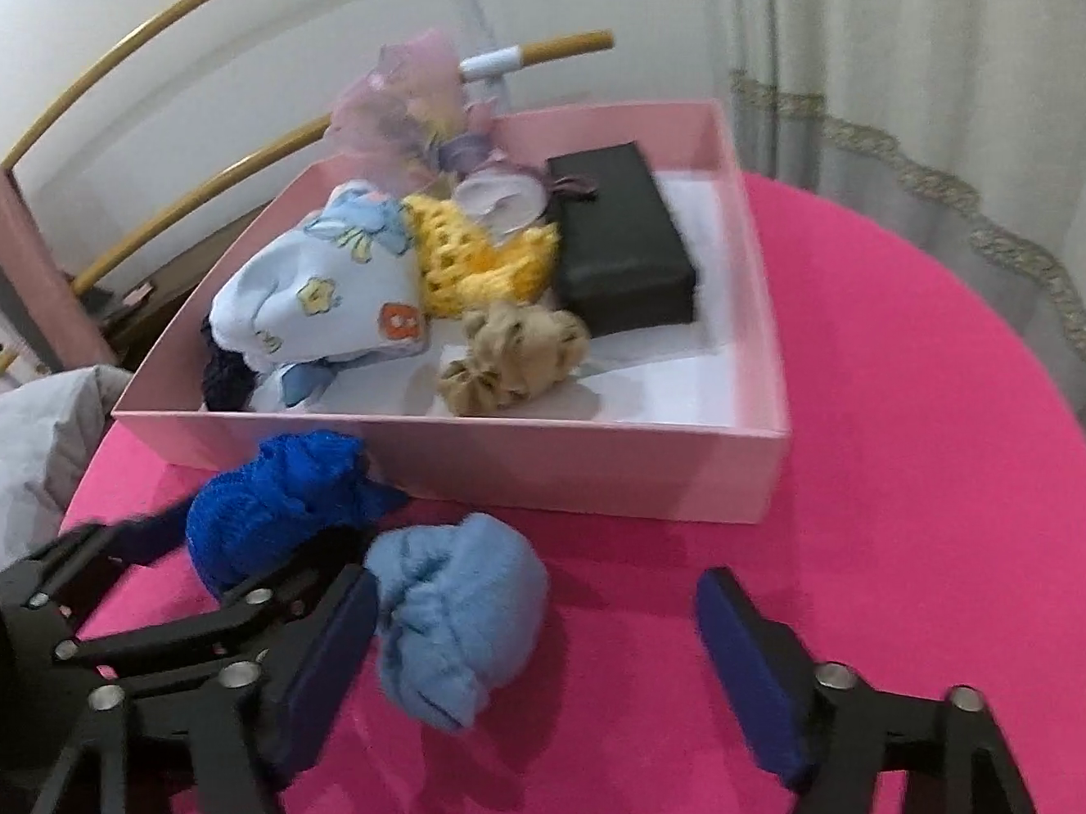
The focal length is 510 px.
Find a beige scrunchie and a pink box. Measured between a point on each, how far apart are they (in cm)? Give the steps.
Beige scrunchie: pixel (513, 357), depth ≈ 16.7 cm
Pink box: pixel (579, 472), depth ≈ 13.7 cm
Gap in the image plane ≈ 4.1 cm
Depth gap = 16.7 - 13.7 = 3.0 cm
Total distance = sqrt(gap in the image plane^2 + depth gap^2) = sqrt(4.1^2 + 3.0^2) = 5.1 cm
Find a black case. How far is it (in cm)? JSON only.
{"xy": [620, 243], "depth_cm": 19.0}
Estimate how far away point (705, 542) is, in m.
0.146
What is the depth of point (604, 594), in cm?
14.4
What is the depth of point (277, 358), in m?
0.176
